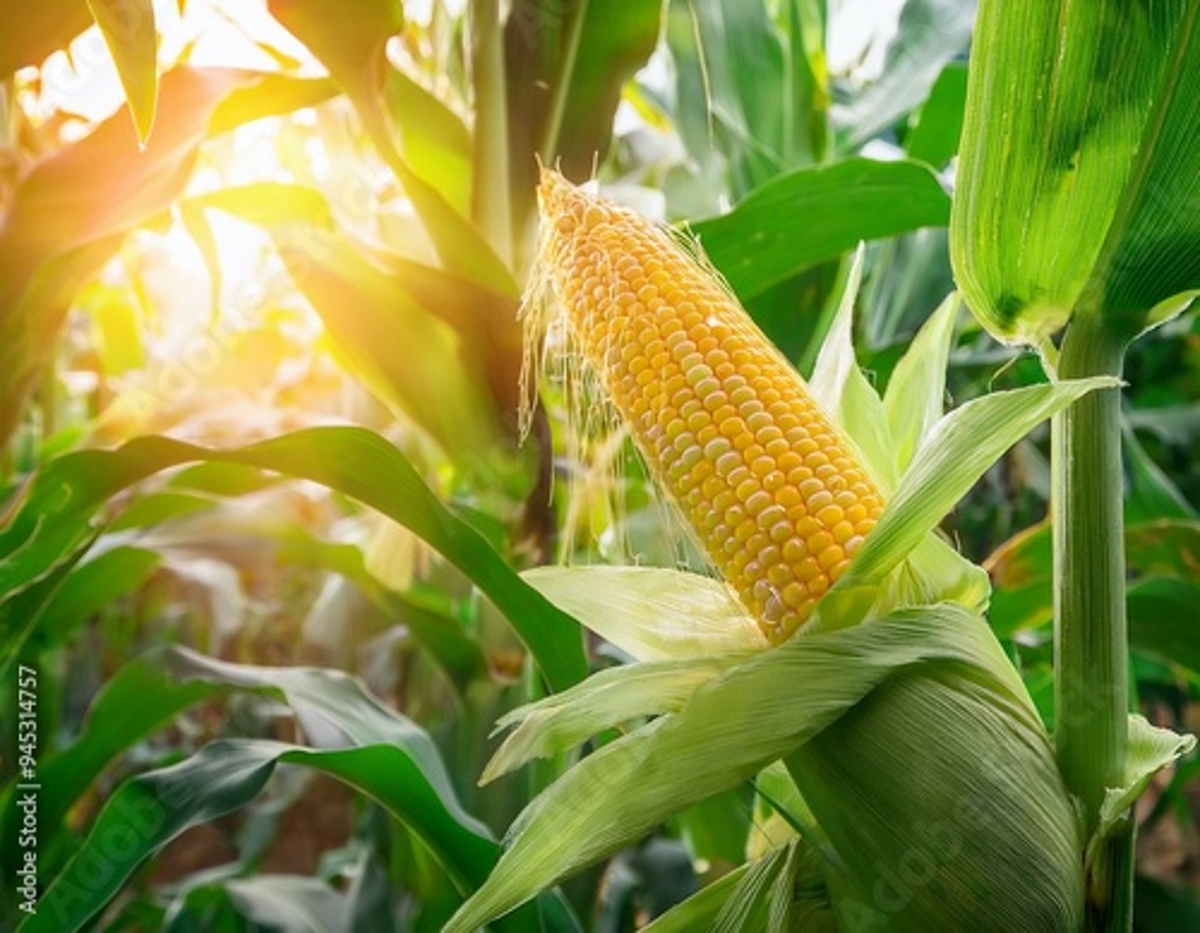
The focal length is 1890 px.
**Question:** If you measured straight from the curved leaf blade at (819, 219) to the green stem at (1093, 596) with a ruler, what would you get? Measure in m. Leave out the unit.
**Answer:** 0.327

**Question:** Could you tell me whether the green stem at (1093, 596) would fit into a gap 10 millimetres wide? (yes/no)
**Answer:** no

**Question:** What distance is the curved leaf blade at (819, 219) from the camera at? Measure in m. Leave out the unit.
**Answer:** 0.921

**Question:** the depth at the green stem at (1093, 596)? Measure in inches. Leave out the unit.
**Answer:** 25.4

